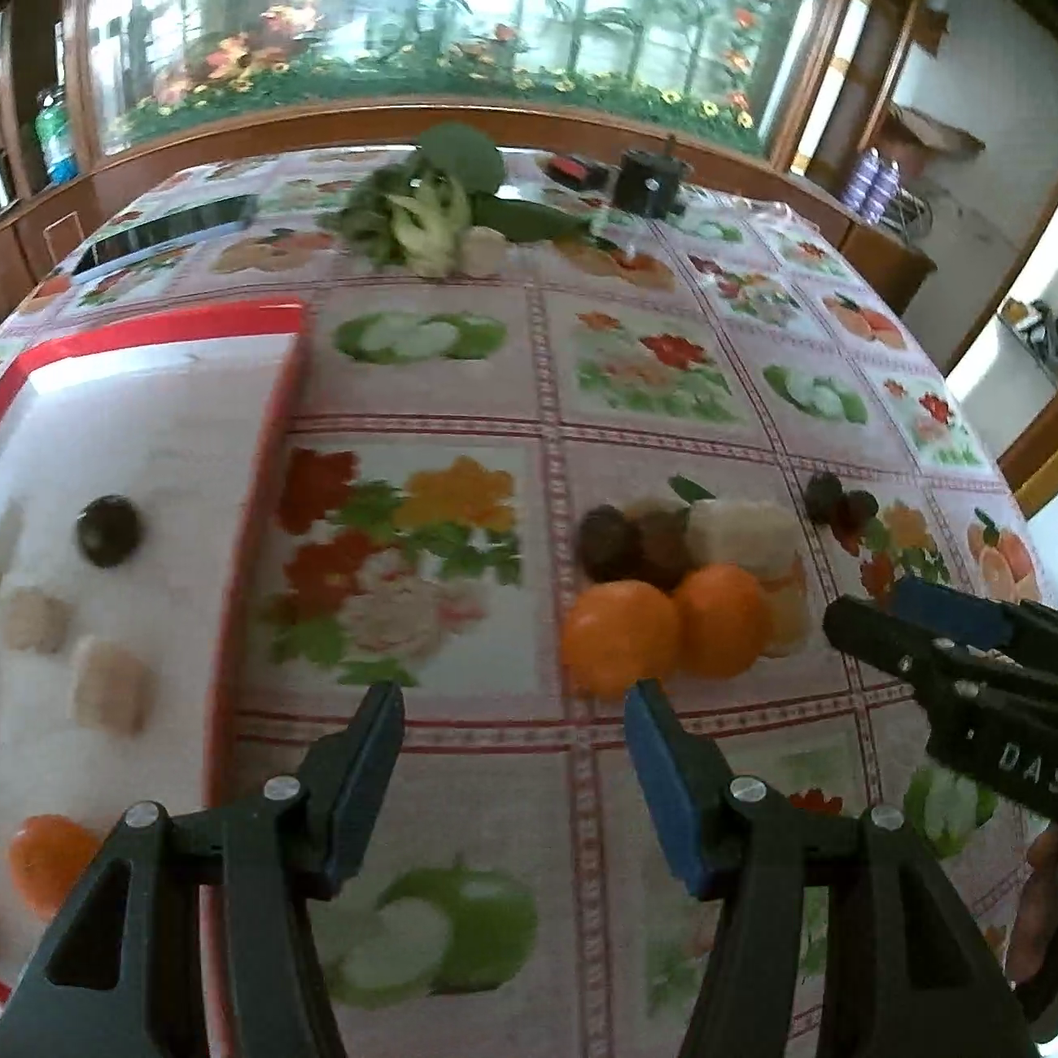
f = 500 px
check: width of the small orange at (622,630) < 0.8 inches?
No.
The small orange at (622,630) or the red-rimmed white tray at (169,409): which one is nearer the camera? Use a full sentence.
Of the small orange at (622,630) and the red-rimmed white tray at (169,409), the lower depth value goes to the small orange.
